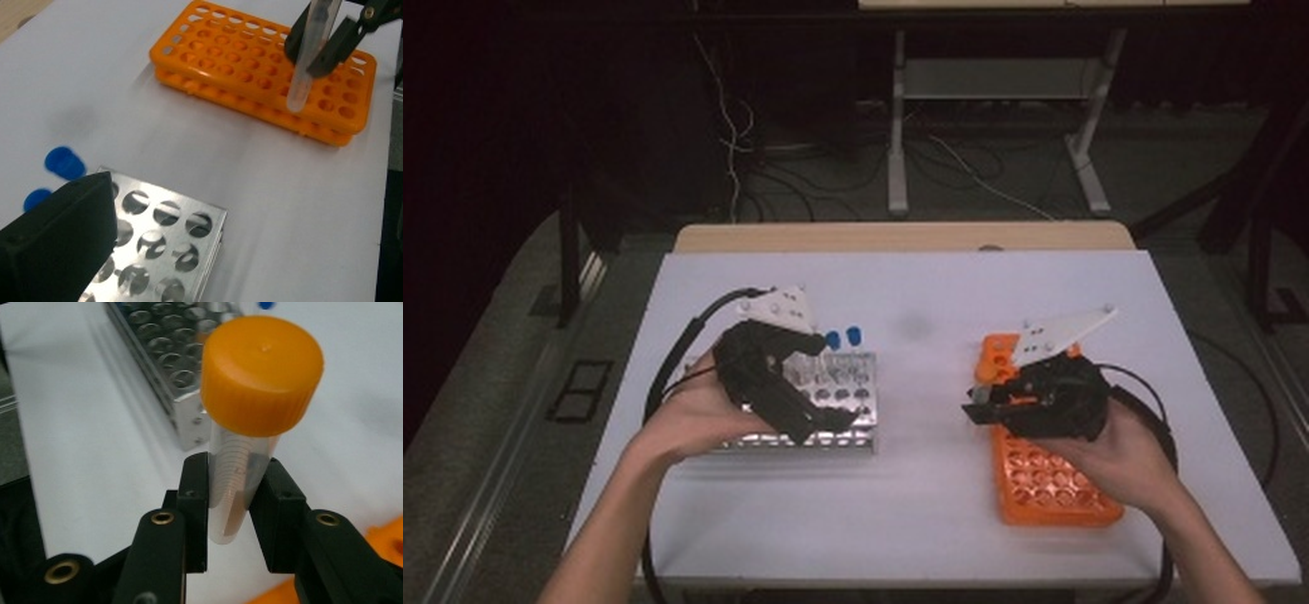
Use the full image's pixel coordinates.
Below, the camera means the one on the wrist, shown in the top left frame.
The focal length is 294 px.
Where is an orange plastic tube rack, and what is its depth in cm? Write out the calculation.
Pixel: (262, 66)
Edges: (161, 37), (368, 105)
Size in the image = √((368 − 161)² + (105 − 37)²) = 218 px
Real size ≈ 24.0 cm
Distance from the camera = focal length × real size / size in the image = 294 × 24.0 / 218 = 32.4 cm
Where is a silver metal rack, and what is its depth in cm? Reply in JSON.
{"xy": [161, 263], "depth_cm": 18.5}
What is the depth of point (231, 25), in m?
0.355
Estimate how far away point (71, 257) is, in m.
0.067
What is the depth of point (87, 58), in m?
0.372
